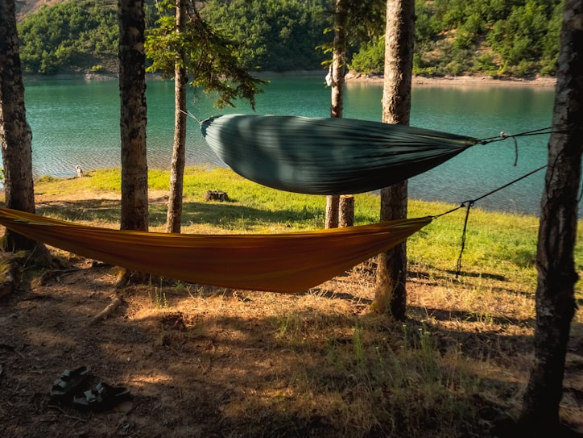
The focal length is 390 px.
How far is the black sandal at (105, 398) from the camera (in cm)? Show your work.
Edge pixels: (72, 403), (129, 391)
True span ≈ 30.0 cm
Apparent span = √((129 − 72)² + (403 − 391)²) = 58 px
Depth = focal length × true span / apparent span = 390 × 30.0 / 58 = 201.7 cm
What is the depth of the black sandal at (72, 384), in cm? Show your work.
Edge pixels: (84, 366), (52, 401)
True span ≈ 25.2 cm
Apparent span = √((84 − 52)² + (401 − 366)²) = 47 px
Depth = focal length × true span / apparent span = 390 × 25.2 / 47 = 209.1 cm
